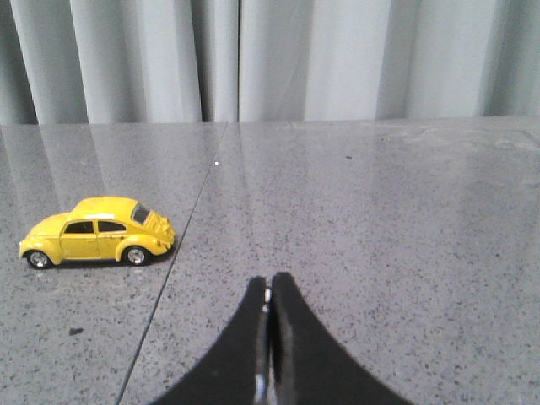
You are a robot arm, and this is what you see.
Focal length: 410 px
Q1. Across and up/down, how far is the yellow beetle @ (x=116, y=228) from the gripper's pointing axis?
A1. 0.110 meters to the left, 0.055 meters down

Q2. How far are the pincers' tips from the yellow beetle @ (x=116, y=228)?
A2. 0.208 meters

